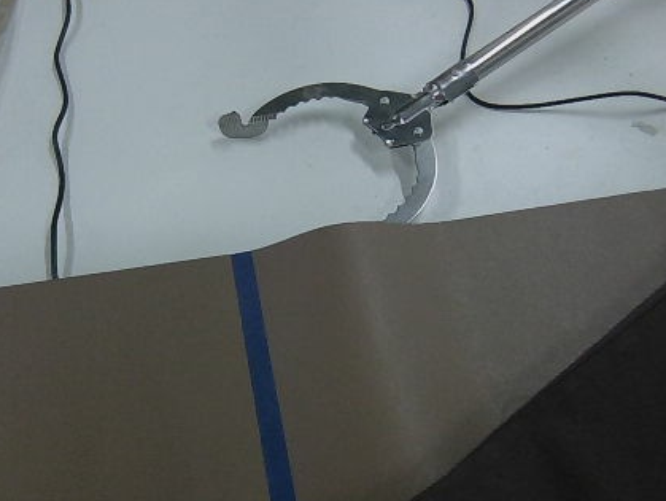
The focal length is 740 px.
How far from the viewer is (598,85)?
1.903 ft

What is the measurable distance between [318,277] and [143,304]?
0.082 metres

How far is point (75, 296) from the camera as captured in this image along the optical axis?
0.336m

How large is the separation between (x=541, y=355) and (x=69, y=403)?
20.8cm

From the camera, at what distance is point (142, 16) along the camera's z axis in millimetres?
606

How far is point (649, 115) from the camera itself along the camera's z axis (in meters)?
0.565

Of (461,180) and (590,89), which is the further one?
(590,89)

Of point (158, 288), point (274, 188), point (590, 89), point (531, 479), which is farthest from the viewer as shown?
point (590, 89)

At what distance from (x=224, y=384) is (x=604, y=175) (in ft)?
1.106

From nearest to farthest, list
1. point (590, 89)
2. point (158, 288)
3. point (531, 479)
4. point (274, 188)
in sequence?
point (531, 479)
point (158, 288)
point (274, 188)
point (590, 89)

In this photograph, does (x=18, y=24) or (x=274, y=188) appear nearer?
(x=274, y=188)

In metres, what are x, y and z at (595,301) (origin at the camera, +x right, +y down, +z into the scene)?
(0.122, 0.024, 0.351)

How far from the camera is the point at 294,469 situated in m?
0.297

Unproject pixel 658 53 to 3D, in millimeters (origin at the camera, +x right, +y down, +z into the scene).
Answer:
(256, -155, 602)

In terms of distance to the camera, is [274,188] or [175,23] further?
[175,23]

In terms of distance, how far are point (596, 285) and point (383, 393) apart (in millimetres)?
118

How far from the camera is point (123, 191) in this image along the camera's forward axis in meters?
0.503

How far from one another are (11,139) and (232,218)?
0.580ft

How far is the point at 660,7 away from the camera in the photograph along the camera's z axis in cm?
63.3

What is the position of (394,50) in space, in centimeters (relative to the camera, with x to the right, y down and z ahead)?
(4.8, -15.7, 59.4)

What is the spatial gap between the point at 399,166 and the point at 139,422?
28.7cm

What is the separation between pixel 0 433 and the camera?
0.983 ft

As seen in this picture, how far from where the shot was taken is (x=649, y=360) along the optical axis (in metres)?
0.323
